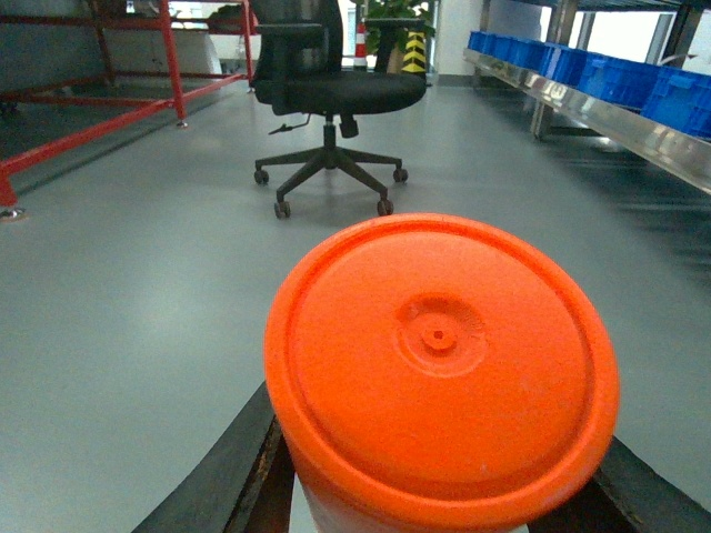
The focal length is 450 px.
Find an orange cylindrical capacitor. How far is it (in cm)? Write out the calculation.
Pixel: (440, 366)
Endpoints: (264, 373), (618, 373)
Apparent size = 618 - 264 = 354 px
Physical size ≈ 5.0 cm
Depth = focal length * physical size / apparent size = 450 * 5.0 / 354 = 6.4 cm
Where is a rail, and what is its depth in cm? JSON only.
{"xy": [609, 113], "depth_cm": 155.6}
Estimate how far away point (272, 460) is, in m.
0.070
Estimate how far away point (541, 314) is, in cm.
6.5
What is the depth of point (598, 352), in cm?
6.3
